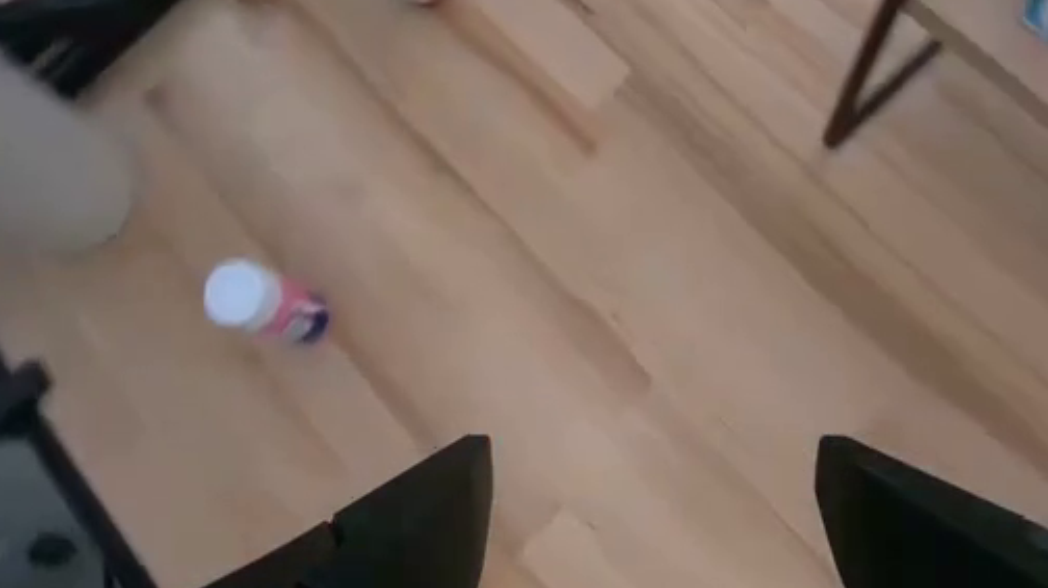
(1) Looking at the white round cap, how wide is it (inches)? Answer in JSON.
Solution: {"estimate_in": 1.6}
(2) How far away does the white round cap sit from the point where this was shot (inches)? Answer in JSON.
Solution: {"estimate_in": 15.1}
